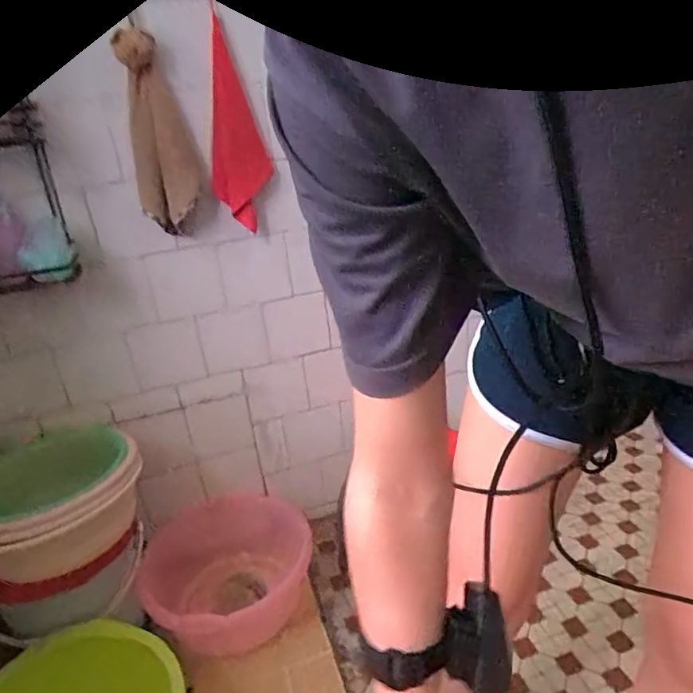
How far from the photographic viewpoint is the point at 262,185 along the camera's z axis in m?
1.225

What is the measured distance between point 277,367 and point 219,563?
49.5 cm

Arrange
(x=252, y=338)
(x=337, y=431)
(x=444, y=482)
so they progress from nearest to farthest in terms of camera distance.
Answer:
1. (x=444, y=482)
2. (x=252, y=338)
3. (x=337, y=431)

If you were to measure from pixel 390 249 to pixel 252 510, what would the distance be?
1.250 meters

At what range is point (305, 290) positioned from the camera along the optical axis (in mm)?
1328

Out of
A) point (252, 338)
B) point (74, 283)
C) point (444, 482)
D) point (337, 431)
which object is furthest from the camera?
point (337, 431)

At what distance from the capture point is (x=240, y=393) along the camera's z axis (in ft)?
4.461

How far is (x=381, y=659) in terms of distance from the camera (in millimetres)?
365

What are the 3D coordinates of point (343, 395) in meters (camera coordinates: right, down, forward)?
(-0.008, 0.132, 1.463)

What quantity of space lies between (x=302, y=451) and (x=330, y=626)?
0.433 m

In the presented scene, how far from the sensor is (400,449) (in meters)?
0.352

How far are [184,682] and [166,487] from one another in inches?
16.85

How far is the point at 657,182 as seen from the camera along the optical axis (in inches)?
8.61

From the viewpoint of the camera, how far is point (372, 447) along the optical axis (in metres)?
0.353

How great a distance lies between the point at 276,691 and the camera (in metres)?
1.049

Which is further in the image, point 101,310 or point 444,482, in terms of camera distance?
point 101,310

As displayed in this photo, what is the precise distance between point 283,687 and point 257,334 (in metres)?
0.746

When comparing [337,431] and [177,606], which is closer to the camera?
[177,606]

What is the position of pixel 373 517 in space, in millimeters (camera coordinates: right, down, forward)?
(18, 112, 357)

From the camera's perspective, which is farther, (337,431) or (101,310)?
(337,431)

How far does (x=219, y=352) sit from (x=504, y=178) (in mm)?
1150

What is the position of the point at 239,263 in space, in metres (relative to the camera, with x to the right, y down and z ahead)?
(-0.244, -0.189, 1.237)

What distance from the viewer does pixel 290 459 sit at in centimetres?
144.3
